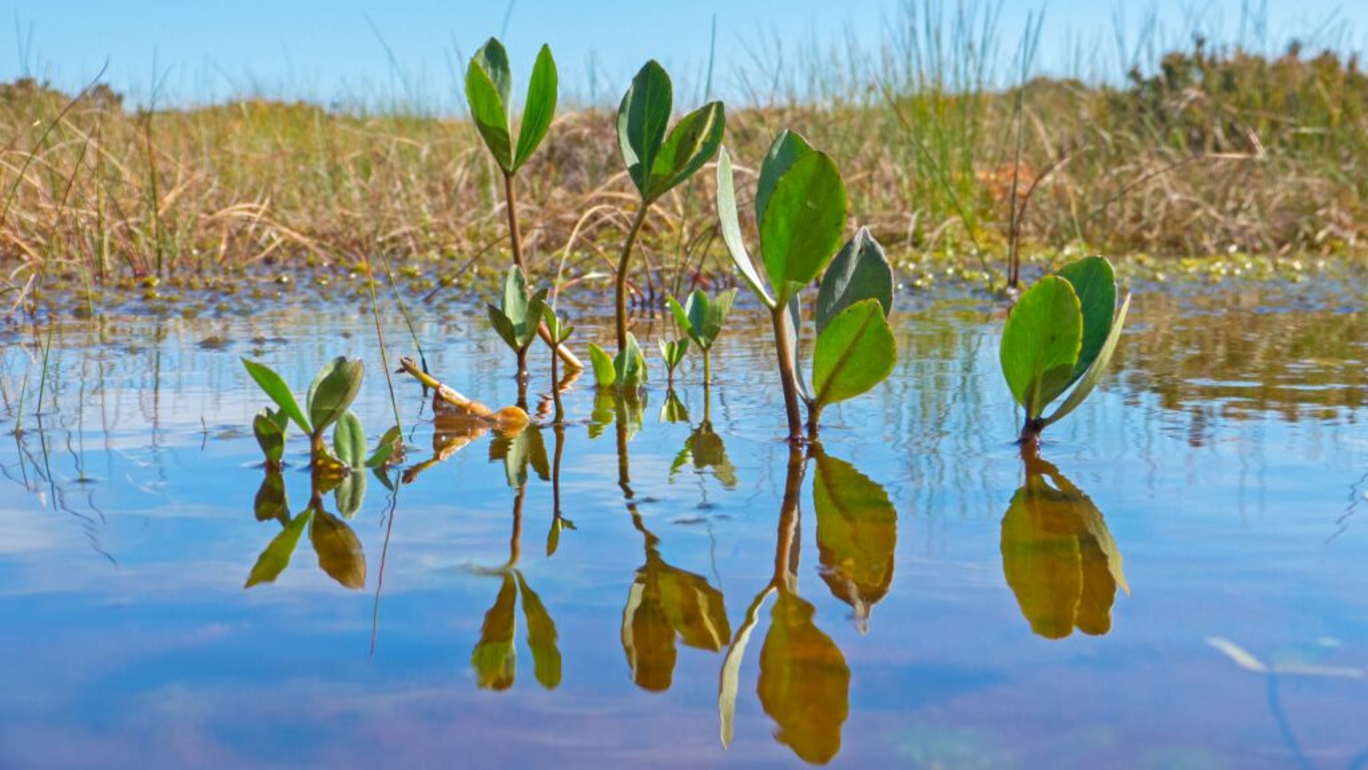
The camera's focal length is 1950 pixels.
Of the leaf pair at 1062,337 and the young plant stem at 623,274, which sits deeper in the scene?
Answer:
The young plant stem
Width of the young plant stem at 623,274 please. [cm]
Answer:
About 0.3 centimeters
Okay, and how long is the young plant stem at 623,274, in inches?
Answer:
About 2.4 inches
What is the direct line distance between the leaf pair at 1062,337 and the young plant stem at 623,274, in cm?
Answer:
About 22.1 centimeters
